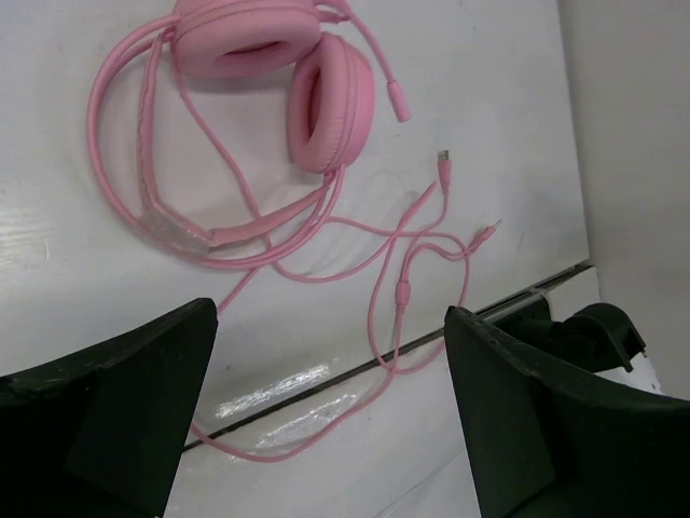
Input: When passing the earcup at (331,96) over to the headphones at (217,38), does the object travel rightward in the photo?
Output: No.
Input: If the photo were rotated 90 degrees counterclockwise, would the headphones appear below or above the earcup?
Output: Below.
